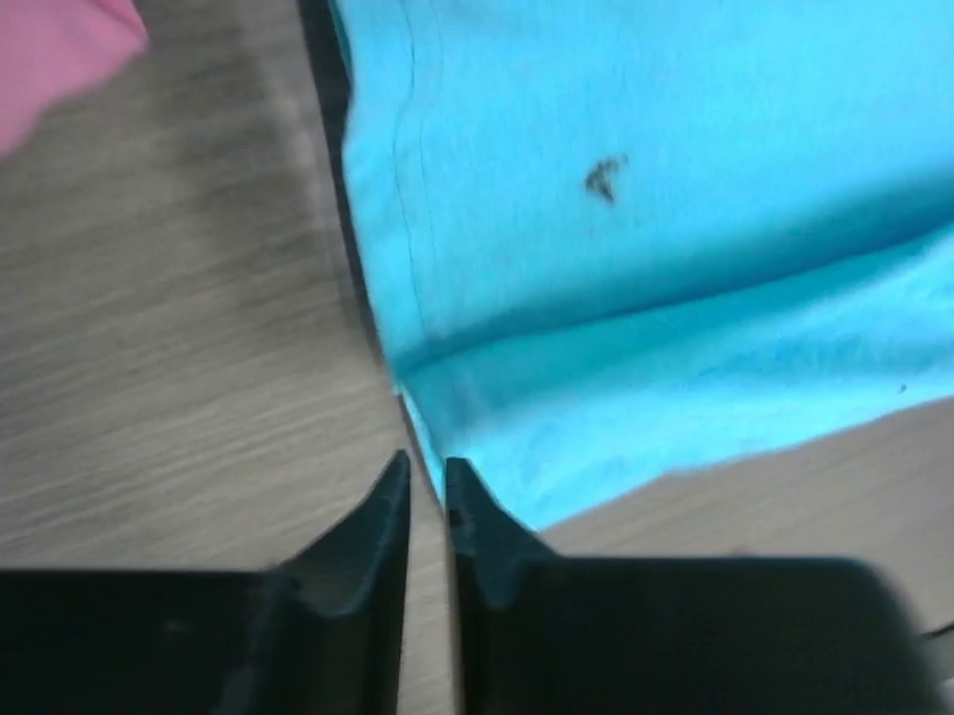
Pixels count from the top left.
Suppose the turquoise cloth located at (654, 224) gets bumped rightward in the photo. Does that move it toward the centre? No
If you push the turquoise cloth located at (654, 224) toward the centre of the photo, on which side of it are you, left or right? Right
